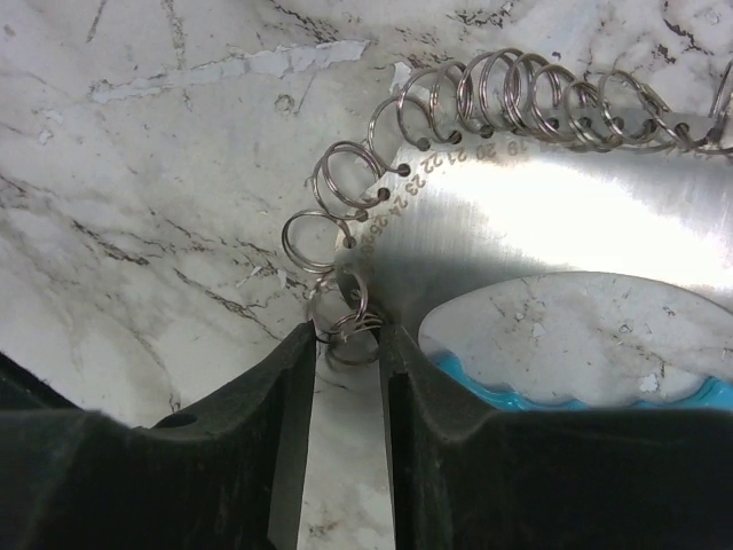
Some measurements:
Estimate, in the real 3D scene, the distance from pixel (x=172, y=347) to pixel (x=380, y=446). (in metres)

Roughly 0.09 metres in a straight line.

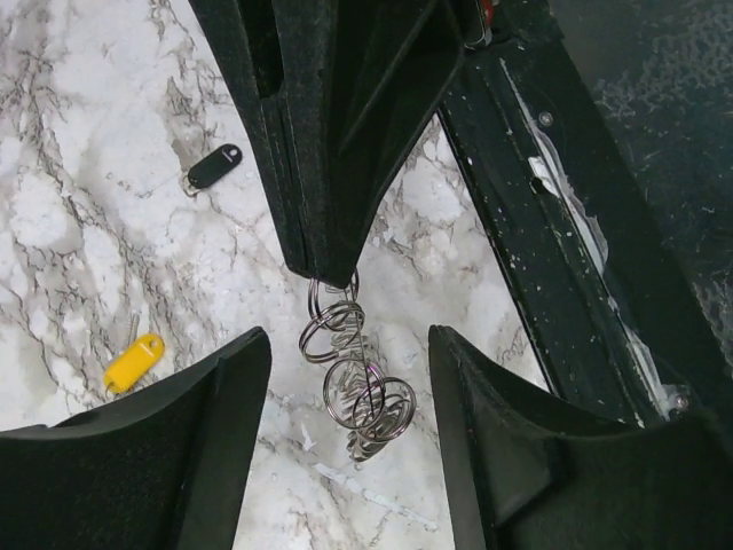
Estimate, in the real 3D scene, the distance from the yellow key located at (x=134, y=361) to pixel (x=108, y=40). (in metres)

Roughly 0.29 metres in a straight line.

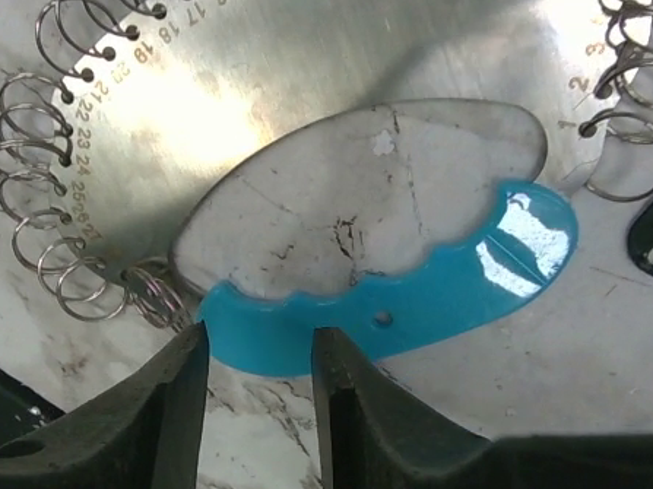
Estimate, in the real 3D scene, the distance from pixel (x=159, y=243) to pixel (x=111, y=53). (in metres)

Roughly 0.06 metres in a straight line.

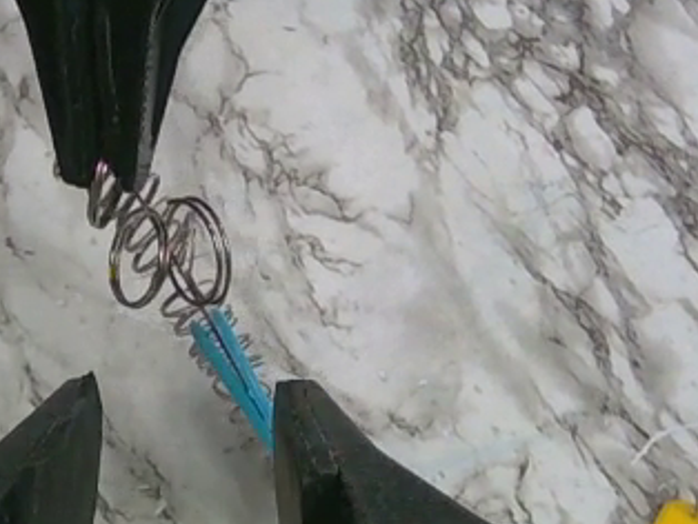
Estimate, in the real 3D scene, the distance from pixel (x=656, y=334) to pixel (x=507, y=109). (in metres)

Roughly 0.13 metres in a straight line.

